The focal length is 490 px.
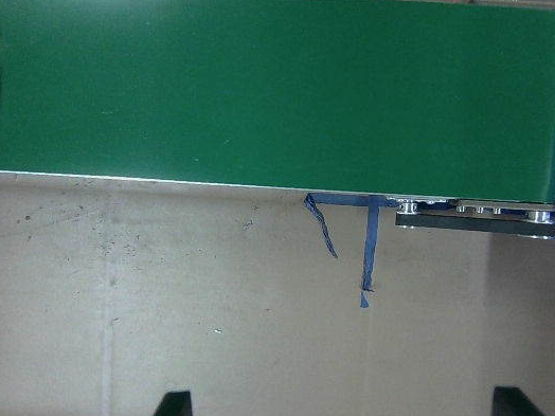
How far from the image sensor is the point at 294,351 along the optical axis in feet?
1.548

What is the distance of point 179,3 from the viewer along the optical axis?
39.4cm

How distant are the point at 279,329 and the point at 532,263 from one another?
249 mm

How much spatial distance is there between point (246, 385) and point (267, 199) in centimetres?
18.4

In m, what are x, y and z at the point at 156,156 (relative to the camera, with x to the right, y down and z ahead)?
(-0.097, -0.041, 0.399)

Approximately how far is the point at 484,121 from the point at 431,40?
0.248ft

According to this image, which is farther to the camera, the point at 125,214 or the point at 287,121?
the point at 125,214

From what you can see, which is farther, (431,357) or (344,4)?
(431,357)

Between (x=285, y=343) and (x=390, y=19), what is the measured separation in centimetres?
30.4

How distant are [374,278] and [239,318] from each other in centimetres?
13.5

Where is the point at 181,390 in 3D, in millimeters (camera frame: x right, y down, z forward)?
(-94, 179, 483)

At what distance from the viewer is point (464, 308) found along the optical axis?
1.497ft

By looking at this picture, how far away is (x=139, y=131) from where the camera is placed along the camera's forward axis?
1.312 feet

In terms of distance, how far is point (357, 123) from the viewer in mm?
387

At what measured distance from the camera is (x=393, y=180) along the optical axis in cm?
38.5

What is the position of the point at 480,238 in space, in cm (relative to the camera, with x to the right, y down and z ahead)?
(19.2, 2.9, 45.2)

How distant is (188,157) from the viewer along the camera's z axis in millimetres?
397

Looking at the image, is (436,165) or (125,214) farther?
(125,214)

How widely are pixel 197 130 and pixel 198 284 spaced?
0.158 metres

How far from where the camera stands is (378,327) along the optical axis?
464mm

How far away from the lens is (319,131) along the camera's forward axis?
1.277ft
